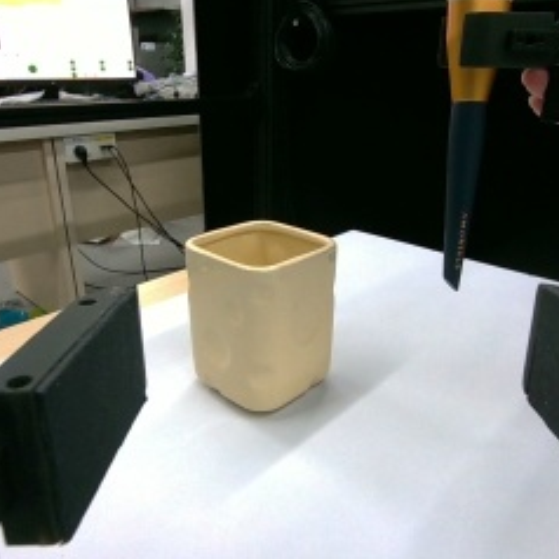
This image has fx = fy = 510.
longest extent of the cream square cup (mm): 137
